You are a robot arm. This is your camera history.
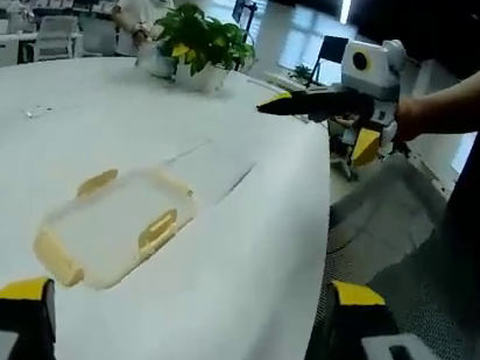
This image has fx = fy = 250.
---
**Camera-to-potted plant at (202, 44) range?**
Roughly 75.3cm from the viewpoint.

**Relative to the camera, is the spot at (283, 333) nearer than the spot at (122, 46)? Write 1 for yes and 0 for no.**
1

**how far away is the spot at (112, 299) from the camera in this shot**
Looks like 17.3cm.

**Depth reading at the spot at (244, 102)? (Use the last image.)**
Depth: 95.3cm.

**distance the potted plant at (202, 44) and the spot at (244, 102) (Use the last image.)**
They're about 29.1cm apart.

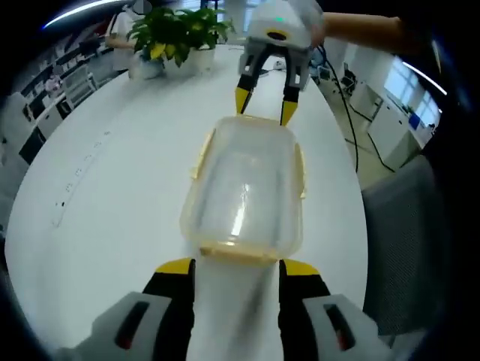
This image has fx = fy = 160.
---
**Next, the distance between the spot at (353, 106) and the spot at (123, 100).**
I get 409.9cm.

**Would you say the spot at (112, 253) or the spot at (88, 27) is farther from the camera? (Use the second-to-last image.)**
Probably the spot at (88, 27).

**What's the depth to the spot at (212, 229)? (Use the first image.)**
It's 29.7cm away.

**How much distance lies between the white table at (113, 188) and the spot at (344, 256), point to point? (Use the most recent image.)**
It's about 38.8cm.

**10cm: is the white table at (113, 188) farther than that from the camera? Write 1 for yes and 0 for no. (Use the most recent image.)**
1

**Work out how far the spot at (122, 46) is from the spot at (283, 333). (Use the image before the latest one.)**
It's about 177.3cm.

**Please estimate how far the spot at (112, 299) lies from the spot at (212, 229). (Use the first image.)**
About 15.0cm, straight-line.

